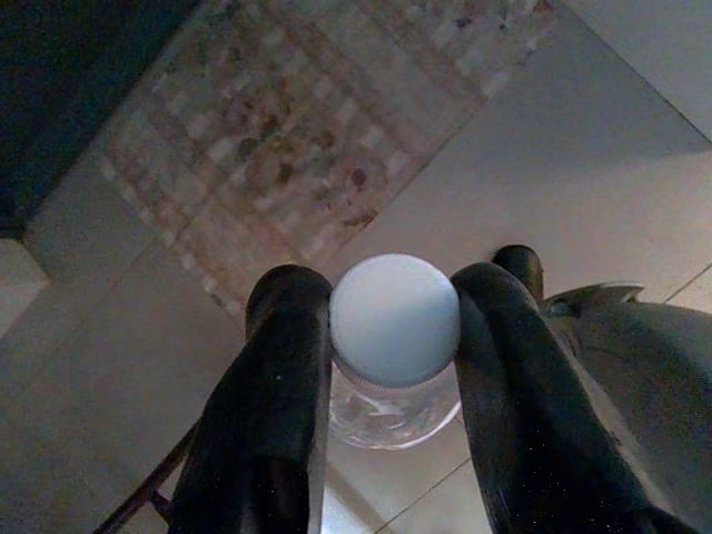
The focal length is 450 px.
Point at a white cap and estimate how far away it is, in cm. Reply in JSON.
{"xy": [394, 306], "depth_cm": 8.9}
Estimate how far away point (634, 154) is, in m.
0.596
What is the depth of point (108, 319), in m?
0.804
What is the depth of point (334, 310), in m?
0.088
